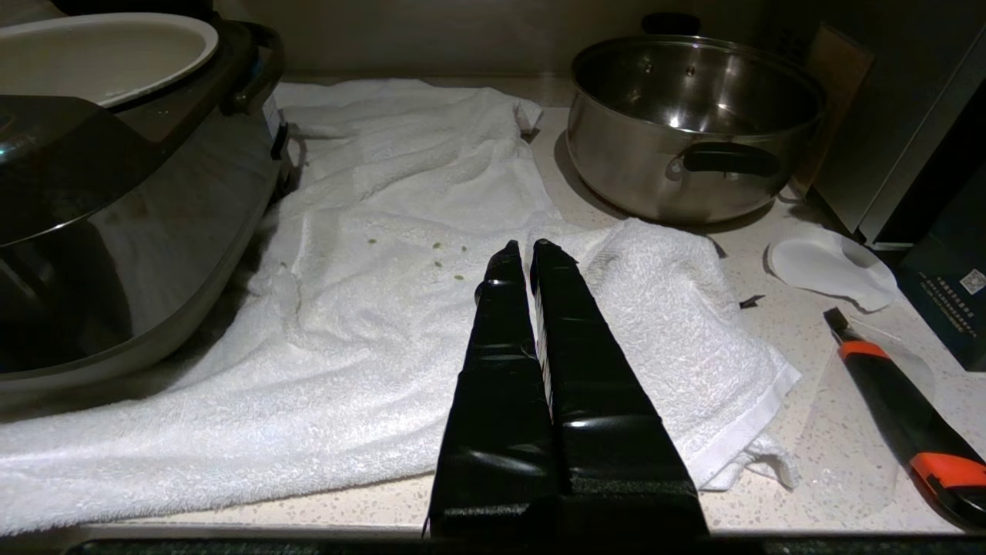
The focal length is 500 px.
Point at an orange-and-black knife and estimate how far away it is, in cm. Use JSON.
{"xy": [929, 448], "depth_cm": 31.4}
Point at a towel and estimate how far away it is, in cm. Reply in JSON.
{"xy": [293, 407], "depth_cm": 33.6}
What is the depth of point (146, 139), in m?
0.284
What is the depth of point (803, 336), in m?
0.406
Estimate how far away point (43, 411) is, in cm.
32.7
